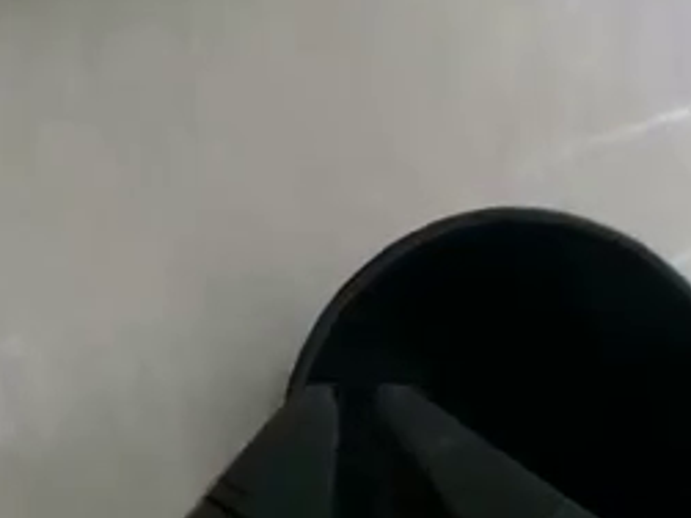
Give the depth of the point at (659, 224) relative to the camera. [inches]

That's 11.0in.

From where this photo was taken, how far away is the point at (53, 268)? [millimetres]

It's roughly 238mm from the lens.

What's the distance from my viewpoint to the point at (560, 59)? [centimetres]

The camera is 28.2cm from the point at (560, 59).

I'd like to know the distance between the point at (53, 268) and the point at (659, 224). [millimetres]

Roughly 178mm in a straight line.

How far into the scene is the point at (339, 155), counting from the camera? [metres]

Roughly 0.261m from the viewpoint.

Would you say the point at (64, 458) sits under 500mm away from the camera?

yes

